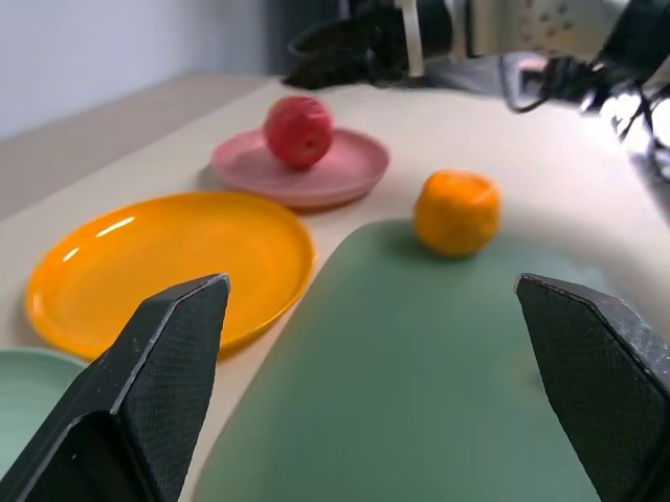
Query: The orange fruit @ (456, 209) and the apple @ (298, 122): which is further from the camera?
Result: The apple
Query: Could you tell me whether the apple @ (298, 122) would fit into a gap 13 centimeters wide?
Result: Yes
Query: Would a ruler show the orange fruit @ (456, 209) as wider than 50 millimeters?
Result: Yes
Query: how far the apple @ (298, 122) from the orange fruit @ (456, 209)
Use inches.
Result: Approximately 8.1 inches
